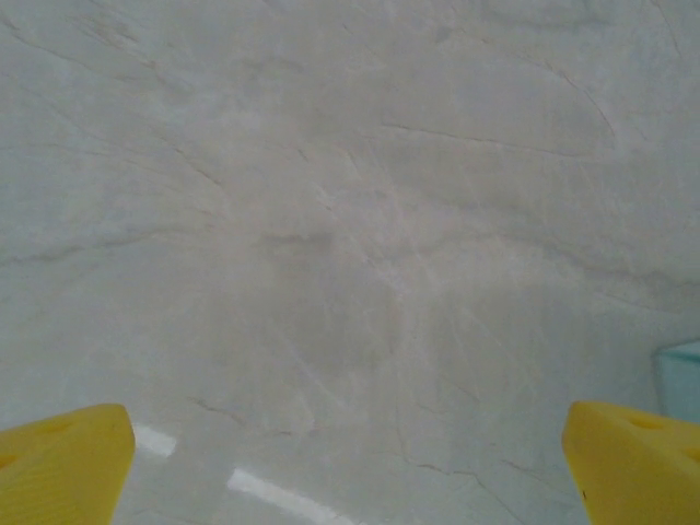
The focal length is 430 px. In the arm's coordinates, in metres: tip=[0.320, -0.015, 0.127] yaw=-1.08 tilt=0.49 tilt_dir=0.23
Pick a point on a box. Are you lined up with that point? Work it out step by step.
Box: pixel (684, 372)
Spot straight below the gripper: (313, 343)
Gap right in the image ≈ 0.191 m
Gap up in the image ≈ -0.020 m
Image right, in the arm's axes = (cos(yaw), sin(yaw)) = (cos(-1.08), sin(-1.08)) = (0.471, -0.882)
Image up, in the arm's axes = (-sin(yaw), cos(yaw)) = (0.882, 0.471)
Move = gap right * image right + gap up * image up = 0.191 * (0.471, -0.882) + (-0.020) * (0.882, 0.471) = (0.072, -0.178) m
Target = tip + move = (0.320, -0.015) + (0.072, -0.178) = (0.392, -0.193) m
Length of the move = sqrt(0.072^2 + (-0.178)^2) = 0.192 m
Lined up (within 0.02 m)? 0.192 >= 0.02, so no
